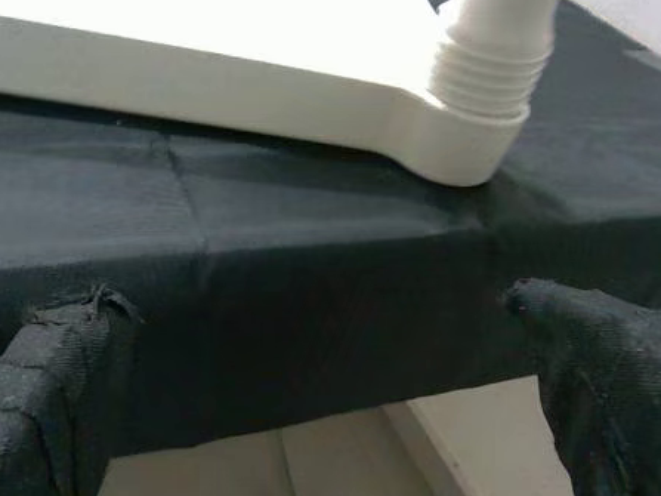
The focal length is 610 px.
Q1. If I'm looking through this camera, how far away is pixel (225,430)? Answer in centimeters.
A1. ~22.3 cm

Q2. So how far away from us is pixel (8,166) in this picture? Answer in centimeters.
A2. ~19.8 cm

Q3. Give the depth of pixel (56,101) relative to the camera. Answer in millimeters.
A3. ~232 mm

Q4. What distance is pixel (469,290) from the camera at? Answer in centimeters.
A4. ~23.8 cm

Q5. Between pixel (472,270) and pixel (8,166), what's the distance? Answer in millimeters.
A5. ~172 mm

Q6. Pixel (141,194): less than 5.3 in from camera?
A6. Nope

